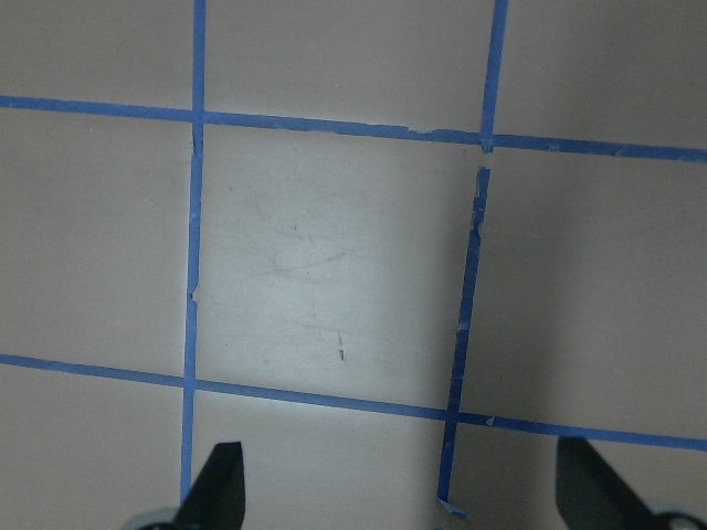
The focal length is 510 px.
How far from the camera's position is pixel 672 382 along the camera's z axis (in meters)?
0.429

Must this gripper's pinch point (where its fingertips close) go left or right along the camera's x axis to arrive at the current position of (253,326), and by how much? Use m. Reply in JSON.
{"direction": "left", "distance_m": 0.104}

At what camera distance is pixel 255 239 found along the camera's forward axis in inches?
17.38

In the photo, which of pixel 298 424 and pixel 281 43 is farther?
pixel 298 424

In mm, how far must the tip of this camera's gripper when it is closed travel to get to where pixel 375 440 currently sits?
318

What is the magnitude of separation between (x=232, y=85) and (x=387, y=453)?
1.136ft

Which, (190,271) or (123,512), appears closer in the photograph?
(190,271)

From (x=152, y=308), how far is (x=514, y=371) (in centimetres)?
32.4

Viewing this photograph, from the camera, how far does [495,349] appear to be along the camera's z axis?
43.8 cm

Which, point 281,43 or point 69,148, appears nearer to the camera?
point 281,43

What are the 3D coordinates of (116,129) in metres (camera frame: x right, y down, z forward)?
(-0.205, -0.117, 0.437)

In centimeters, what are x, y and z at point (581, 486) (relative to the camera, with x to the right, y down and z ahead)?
(5.7, 5.5, 12.9)

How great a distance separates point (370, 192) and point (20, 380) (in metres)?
0.379

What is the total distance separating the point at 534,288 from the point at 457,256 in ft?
0.225

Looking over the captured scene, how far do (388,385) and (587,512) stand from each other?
1.090 feet

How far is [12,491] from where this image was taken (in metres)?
0.510

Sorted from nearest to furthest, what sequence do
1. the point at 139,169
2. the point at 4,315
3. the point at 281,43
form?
the point at 281,43
the point at 139,169
the point at 4,315

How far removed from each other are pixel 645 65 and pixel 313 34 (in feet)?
0.844

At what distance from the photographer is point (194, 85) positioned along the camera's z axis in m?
0.424

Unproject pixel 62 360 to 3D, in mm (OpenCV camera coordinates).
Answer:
(-276, 88, 480)

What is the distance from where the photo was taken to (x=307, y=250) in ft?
1.440

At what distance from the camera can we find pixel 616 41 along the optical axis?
38.8 centimetres

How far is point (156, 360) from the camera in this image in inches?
18.51

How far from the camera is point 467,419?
45.1 centimetres

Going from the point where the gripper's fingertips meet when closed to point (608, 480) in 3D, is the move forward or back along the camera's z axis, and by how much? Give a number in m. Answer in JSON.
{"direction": "back", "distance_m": 0.042}

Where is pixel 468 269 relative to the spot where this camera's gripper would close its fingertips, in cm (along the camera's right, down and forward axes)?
(8.2, -5.5, 26.8)

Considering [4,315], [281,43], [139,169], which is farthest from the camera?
[4,315]
